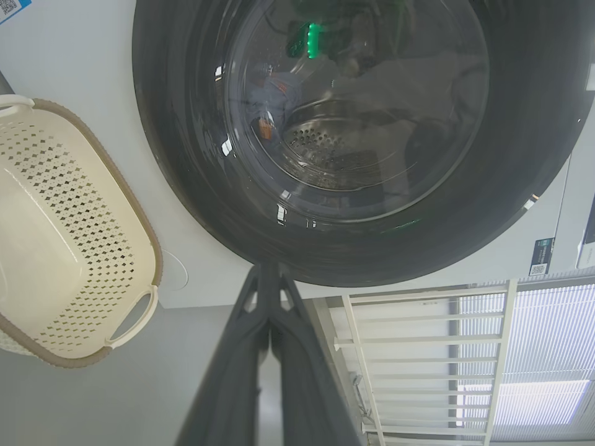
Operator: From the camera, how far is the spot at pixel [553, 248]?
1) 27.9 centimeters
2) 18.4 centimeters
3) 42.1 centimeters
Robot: 3)
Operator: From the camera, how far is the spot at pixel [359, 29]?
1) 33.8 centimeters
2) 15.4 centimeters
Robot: 1)
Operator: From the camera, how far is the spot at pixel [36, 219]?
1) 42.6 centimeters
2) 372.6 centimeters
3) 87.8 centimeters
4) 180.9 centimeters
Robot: 1)
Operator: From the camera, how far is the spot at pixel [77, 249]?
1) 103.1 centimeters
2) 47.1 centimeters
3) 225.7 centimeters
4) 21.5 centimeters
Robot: 2)
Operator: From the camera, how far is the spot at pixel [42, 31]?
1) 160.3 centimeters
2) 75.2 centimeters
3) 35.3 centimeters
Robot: 3)
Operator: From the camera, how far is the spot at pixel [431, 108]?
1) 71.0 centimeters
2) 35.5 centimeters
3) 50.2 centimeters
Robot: 2)
